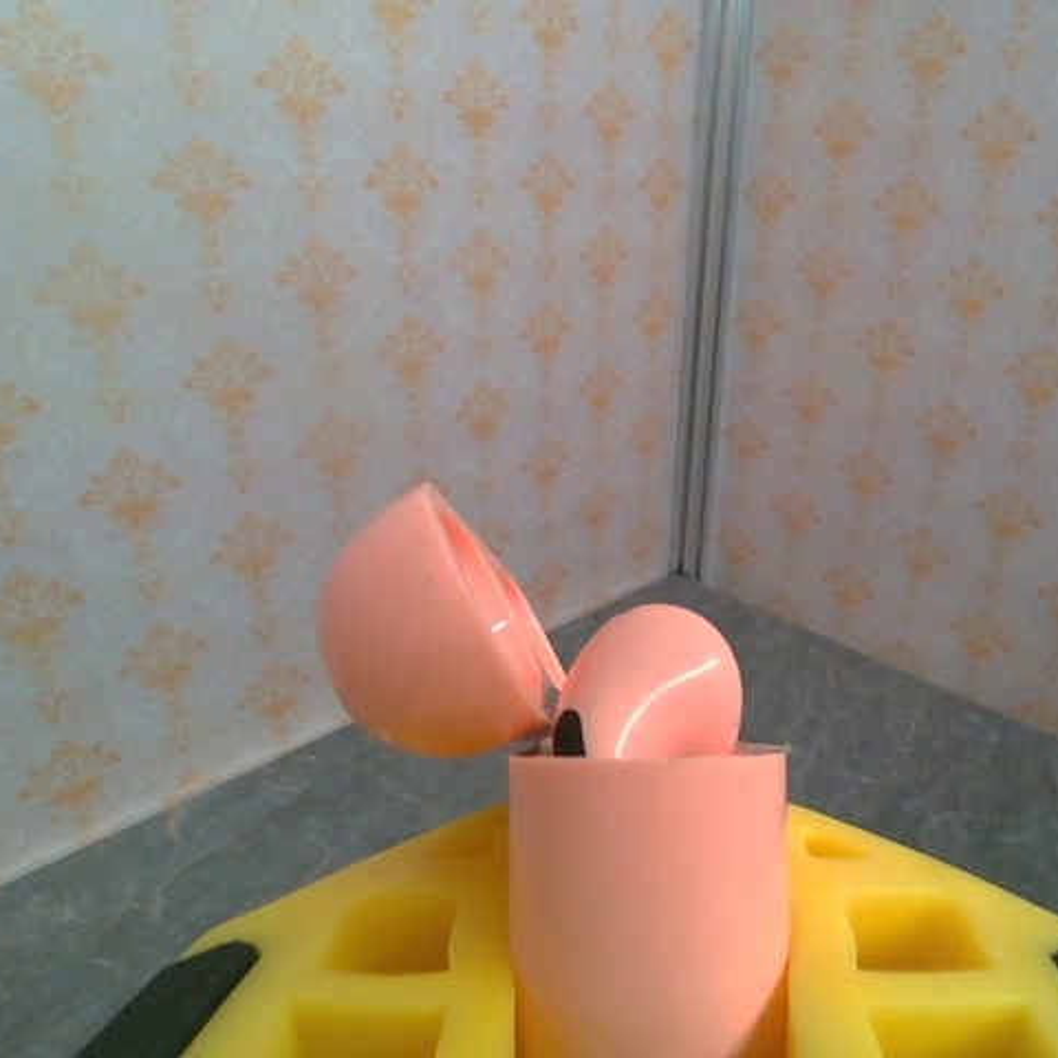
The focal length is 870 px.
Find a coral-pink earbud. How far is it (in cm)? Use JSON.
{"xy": [653, 688], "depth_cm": 7.5}
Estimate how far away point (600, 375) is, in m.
0.838
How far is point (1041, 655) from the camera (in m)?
0.771
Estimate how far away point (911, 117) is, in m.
0.723
